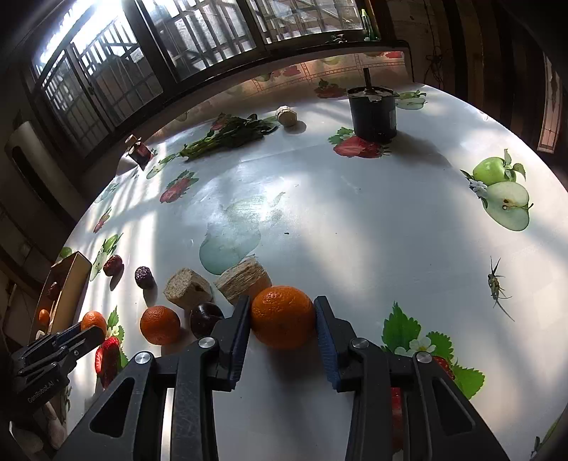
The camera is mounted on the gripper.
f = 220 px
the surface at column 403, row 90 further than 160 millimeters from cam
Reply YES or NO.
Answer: YES
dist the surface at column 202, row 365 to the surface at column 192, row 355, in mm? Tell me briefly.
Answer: 6 millimeters
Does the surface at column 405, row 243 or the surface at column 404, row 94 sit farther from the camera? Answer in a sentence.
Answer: The surface at column 404, row 94 is more distant.
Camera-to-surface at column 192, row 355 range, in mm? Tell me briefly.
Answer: 68 millimeters or so.
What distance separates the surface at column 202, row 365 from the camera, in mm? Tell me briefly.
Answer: Around 65 millimeters.
